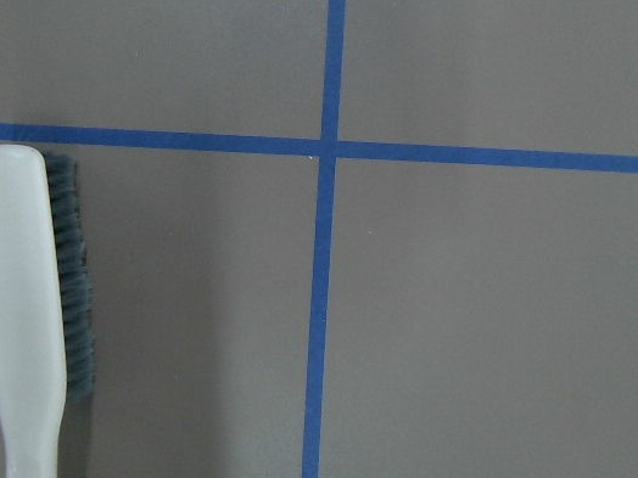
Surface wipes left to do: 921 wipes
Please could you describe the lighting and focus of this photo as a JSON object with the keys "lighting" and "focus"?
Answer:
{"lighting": "soft and somewhat dim", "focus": "mostly clear"}
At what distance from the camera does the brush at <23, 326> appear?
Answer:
About 0.28 m
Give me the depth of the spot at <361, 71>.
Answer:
About 0.33 m
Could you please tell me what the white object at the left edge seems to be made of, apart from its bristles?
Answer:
Smooth, hard plastic
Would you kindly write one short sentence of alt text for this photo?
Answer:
A white brush with dark bristles lies at the left of a grey surface marked with crossing blue lines.
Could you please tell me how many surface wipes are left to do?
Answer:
There are 921 wipes left to do.
